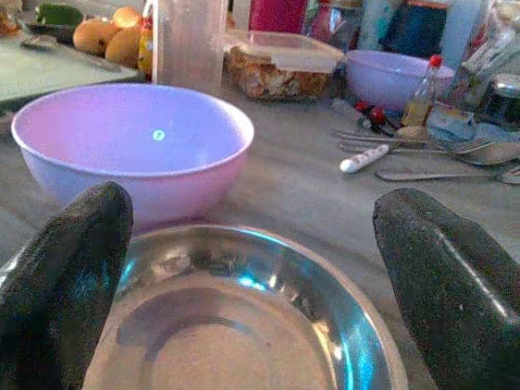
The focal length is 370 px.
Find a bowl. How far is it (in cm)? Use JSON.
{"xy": [171, 144], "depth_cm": 27.7}
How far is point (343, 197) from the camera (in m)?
0.288
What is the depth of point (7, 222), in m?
0.217
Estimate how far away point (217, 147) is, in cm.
25.7
